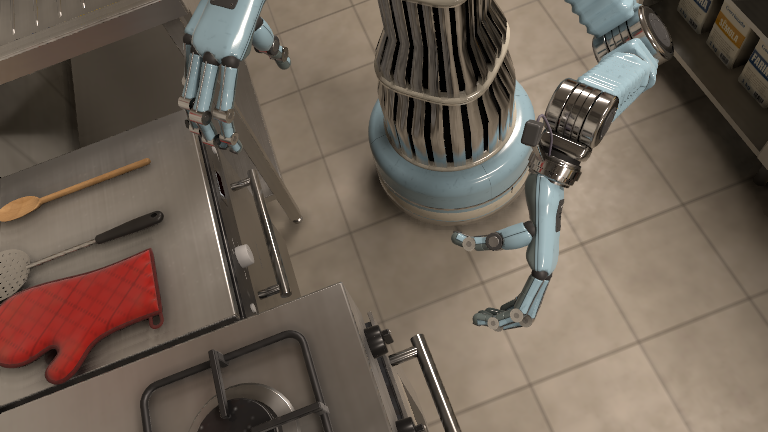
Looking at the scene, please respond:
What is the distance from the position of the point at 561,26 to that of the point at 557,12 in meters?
0.07

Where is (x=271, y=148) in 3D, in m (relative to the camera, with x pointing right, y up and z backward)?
(-0.329, 0.197, -1.737)

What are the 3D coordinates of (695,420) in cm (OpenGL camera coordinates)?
(74.1, -48.7, -141.3)

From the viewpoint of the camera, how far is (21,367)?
956mm

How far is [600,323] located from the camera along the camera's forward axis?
1.55 meters

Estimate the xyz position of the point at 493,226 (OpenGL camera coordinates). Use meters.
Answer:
(0.319, -0.031, -1.728)

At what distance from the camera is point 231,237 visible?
42.27 inches

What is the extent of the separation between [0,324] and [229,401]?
52.6 centimetres

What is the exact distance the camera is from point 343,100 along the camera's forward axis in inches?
80.04

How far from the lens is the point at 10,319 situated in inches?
38.15

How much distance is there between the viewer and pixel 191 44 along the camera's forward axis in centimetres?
66.6

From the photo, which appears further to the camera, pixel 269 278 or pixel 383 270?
pixel 383 270

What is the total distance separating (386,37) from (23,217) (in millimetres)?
811

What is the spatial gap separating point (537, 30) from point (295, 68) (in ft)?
2.81

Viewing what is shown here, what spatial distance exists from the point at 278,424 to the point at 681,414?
1158mm

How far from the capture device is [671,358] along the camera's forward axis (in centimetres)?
148.5

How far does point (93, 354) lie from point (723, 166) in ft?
5.45

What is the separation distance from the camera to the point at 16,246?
1.07 metres

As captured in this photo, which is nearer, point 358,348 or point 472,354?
point 358,348

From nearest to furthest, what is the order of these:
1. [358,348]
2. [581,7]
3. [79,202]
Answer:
[358,348]
[581,7]
[79,202]

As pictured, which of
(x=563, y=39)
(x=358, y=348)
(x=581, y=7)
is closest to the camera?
(x=358, y=348)

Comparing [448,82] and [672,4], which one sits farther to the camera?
[672,4]

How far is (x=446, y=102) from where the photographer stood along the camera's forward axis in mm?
1335
